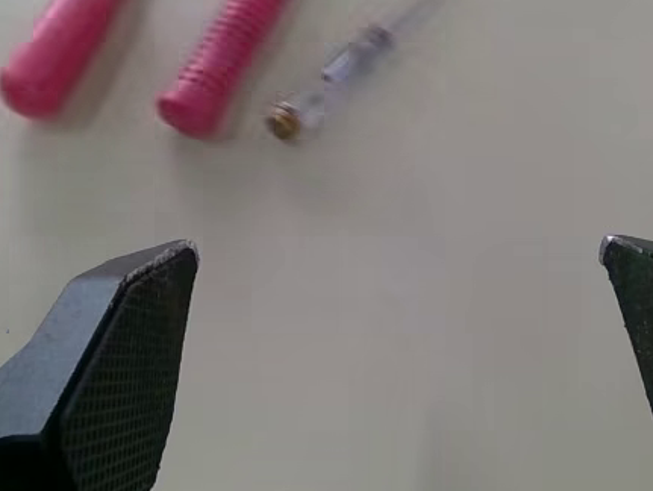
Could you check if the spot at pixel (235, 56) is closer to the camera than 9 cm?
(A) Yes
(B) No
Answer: B
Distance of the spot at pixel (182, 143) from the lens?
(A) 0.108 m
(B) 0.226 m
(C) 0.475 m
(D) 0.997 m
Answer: B
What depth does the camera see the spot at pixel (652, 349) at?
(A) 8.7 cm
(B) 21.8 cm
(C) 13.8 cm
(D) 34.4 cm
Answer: A
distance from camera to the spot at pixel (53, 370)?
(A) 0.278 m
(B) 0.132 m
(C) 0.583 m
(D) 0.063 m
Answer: D
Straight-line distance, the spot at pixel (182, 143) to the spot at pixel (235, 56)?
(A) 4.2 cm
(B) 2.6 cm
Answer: A
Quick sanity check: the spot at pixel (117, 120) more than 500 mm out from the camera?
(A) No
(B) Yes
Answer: A
